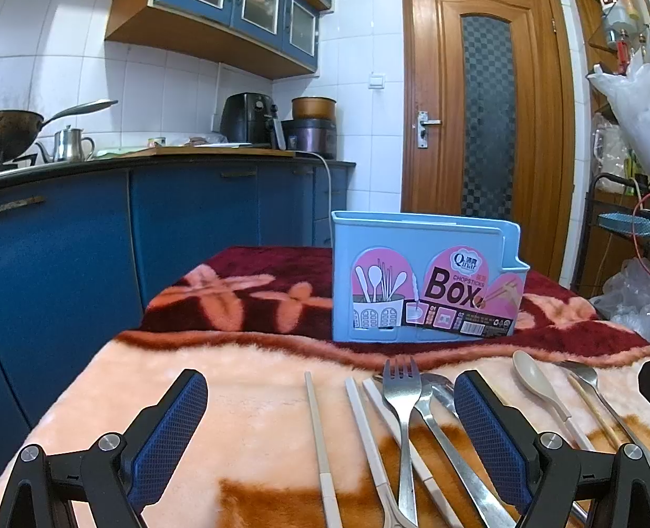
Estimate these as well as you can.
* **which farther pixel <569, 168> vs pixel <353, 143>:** Pixel <353, 143>
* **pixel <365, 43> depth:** 1.43 meters
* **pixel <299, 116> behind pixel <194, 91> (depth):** 0.24 meters
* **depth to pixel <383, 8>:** 1.32 meters
